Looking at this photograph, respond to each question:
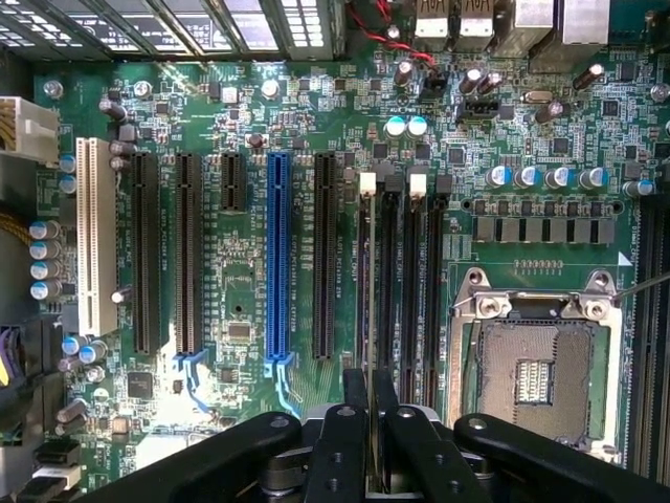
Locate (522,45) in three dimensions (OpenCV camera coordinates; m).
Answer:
(0.077, -0.086, 0.166)

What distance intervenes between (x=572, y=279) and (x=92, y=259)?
8.30 inches

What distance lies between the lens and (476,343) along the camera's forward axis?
0.18 m

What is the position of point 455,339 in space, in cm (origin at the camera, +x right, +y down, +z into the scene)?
(5.5, 3.7, 18.5)

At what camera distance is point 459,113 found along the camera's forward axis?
0.18 metres

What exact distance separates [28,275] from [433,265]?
188 millimetres

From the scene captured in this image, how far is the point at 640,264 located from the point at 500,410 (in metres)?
0.09

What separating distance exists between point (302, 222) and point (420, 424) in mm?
108

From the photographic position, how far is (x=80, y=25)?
0.16m

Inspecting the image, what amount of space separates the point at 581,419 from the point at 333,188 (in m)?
0.15

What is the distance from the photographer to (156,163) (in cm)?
18.6

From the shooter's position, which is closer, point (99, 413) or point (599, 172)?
point (599, 172)

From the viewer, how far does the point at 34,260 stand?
7.61 inches

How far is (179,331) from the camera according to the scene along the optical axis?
182mm

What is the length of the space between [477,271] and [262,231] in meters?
0.10

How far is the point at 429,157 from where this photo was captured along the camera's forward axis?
0.18 metres

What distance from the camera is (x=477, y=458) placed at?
0.10 m

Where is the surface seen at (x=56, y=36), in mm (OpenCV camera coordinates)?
(-112, -89, 165)

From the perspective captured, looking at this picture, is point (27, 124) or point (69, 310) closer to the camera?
point (27, 124)

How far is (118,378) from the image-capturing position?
195mm
